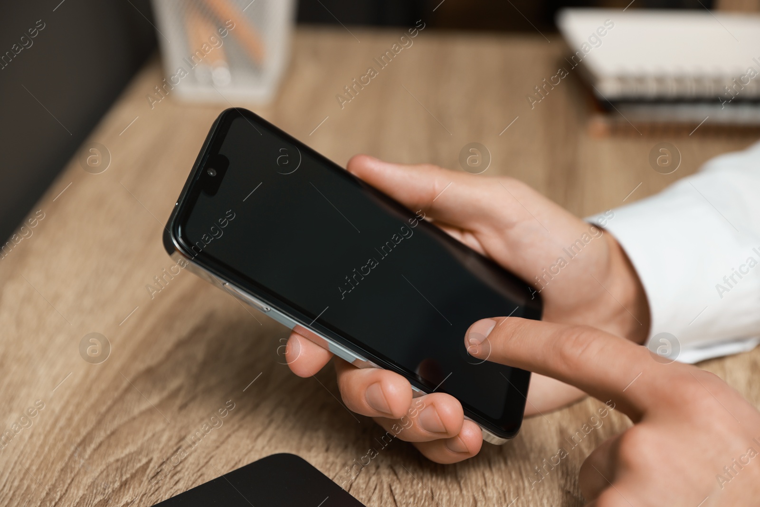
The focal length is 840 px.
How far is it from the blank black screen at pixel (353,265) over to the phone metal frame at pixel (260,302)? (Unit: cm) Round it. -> Somewhere around 4 centimeters.
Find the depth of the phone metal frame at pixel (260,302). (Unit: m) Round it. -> 0.26 meters, roughly.
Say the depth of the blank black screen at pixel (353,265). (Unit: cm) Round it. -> Estimated at 28 centimeters.
